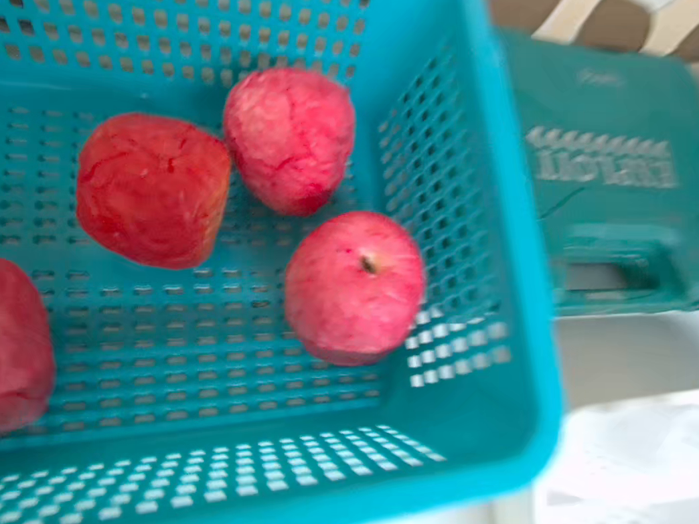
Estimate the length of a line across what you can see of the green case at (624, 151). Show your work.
True size ≈ 18.3 cm
Edge pixels: (604, 52), (657, 311)
Size in pixels = √((657 - 604)² + (311 - 52)²) = 264 px
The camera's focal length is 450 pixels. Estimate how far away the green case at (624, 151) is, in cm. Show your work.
Depth = focal length · true size / size in pixels = 450 · 18.3 / 264 = 31.2 cm
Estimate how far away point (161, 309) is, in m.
0.241
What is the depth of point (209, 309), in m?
0.249
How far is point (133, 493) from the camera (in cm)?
15.8
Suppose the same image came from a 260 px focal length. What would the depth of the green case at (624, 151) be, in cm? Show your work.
Depth = focal length · true size / size in pixels = 260 · 18.3 / 264 = 18.0 cm
